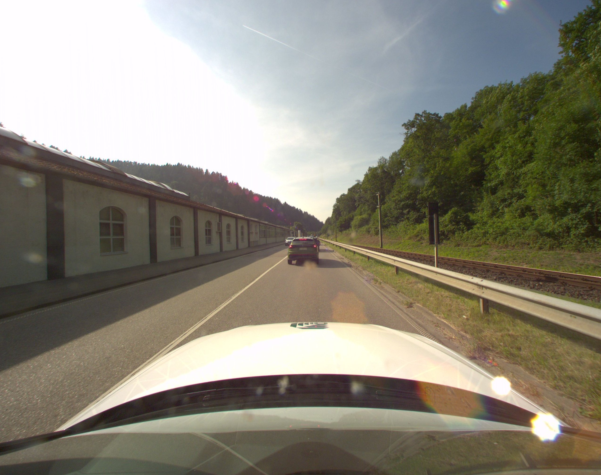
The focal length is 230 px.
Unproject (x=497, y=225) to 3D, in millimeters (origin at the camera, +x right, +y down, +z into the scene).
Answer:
(19764, -1241, 22301)

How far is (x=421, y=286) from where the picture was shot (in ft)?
18.9

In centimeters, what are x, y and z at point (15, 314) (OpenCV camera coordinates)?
(-576, 154, 478)

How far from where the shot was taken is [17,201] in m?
7.44

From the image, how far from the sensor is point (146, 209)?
13051 millimetres

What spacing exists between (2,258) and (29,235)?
953mm

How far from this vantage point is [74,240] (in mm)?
9138

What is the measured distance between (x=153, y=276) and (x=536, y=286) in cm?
1256

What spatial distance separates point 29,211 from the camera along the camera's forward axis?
775 centimetres

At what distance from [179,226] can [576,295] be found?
1907 centimetres

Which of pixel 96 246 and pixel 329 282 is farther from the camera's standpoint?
pixel 96 246

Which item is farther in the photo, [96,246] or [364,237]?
[364,237]

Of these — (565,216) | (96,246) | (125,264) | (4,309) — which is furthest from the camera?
(565,216)

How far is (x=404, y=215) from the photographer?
135 feet

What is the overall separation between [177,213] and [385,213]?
40.0m

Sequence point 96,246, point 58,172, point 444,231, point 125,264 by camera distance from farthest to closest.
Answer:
point 444,231 > point 125,264 > point 96,246 > point 58,172

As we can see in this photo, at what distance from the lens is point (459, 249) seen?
70.1ft

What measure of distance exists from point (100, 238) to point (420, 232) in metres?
33.1

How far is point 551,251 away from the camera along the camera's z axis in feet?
46.9

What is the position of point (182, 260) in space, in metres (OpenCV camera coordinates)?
(-7.85, 1.50, 15.44)

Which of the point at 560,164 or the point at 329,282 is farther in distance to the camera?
the point at 560,164

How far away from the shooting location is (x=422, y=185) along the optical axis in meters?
37.2

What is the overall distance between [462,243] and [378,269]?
759 inches
